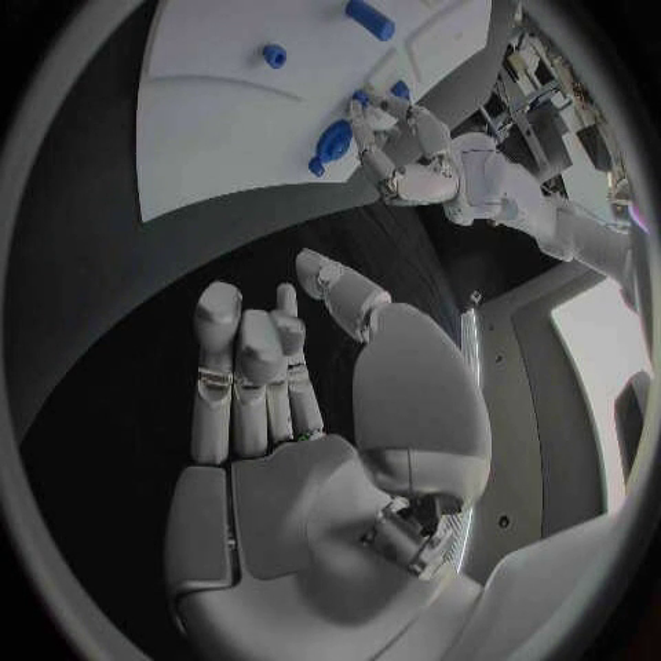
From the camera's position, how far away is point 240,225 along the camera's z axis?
0.840 feet

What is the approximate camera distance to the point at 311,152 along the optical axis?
214mm

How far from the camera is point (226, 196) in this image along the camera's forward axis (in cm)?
18.4

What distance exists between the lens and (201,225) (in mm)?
189

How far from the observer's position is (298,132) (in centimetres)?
16.7

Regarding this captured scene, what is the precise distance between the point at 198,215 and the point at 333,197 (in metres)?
0.345

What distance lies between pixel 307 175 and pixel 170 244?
22.0cm

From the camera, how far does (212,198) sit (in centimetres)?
17.0

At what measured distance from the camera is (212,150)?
4.54 inches

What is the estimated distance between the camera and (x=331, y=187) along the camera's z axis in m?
0.368

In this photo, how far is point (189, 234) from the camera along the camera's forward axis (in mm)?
183

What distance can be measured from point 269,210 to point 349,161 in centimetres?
17.5

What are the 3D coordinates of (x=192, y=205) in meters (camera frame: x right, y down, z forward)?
(-0.146, -0.108, 0.153)

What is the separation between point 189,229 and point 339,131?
217mm

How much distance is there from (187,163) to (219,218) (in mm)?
105

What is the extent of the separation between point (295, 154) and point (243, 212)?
0.330ft

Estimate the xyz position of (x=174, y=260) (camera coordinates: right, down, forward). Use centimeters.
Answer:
(-20.3, -7.4, 19.2)

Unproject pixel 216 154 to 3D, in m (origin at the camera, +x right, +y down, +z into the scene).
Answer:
(-0.099, -0.128, 0.122)
